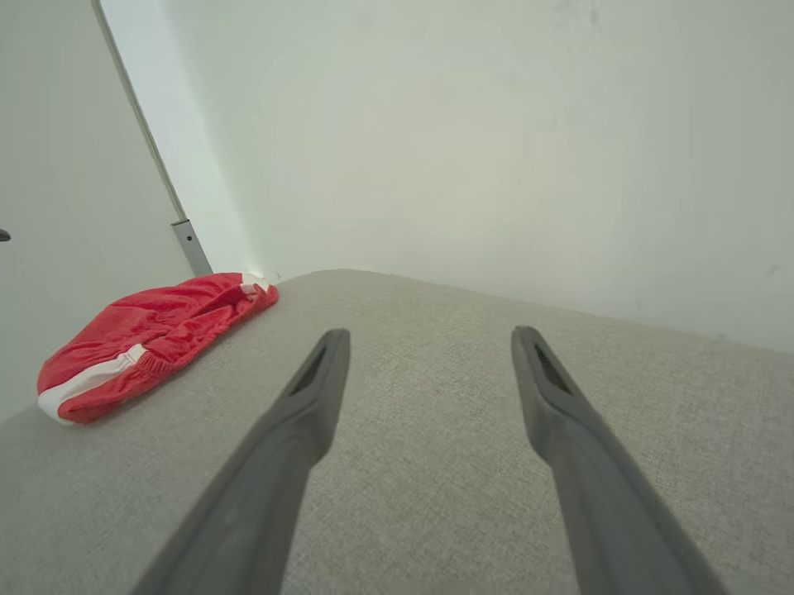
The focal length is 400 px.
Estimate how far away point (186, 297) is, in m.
0.475
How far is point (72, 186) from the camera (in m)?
0.824
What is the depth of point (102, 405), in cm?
31.8
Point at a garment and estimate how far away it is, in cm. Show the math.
Location: (155, 331)
Endpoints: (42, 409), (234, 273)
Span in the image = sqrt((234 - 42)^2 + (409 - 273)^2) = 235 px
True span ≈ 24.9 cm
Depth = focal length * true span / span in the image = 400 * 24.9 / 235 = 42.4 cm
